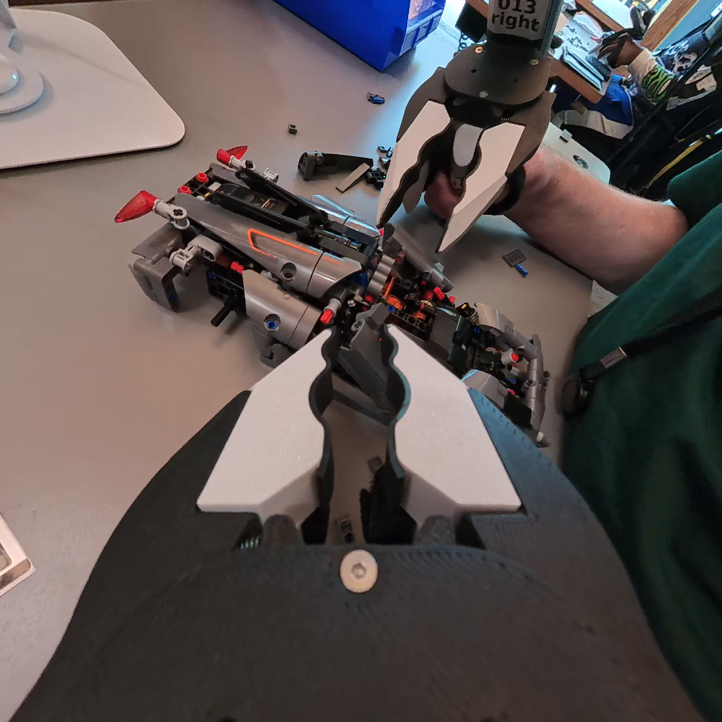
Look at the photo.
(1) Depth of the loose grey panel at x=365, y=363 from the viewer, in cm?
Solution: 14.6 centimetres
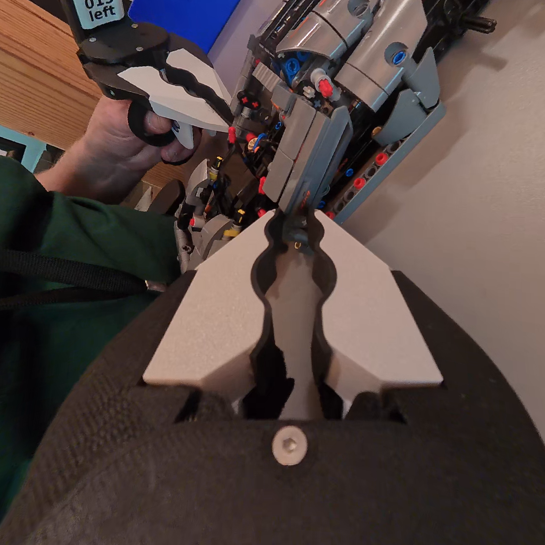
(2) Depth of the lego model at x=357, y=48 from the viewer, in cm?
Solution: 10.7 centimetres
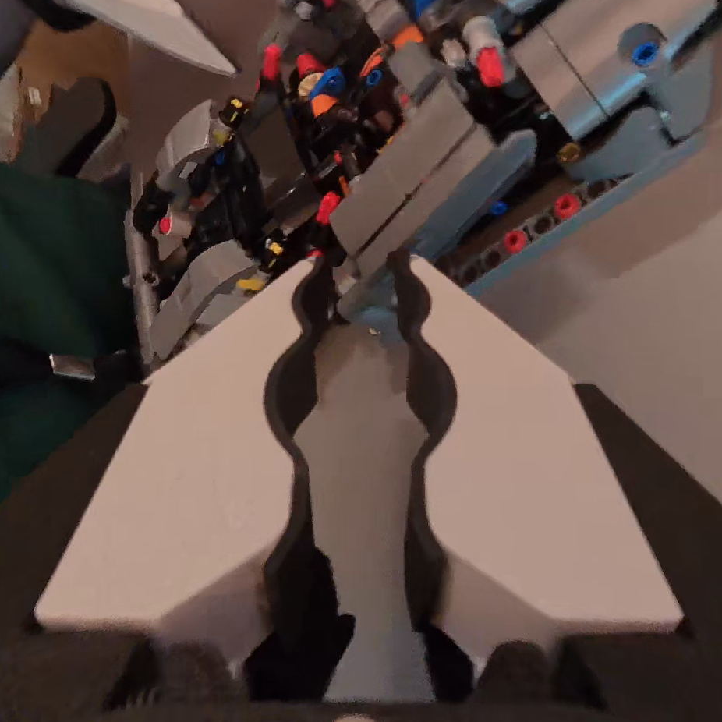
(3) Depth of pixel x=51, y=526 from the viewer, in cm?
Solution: 7.4 centimetres
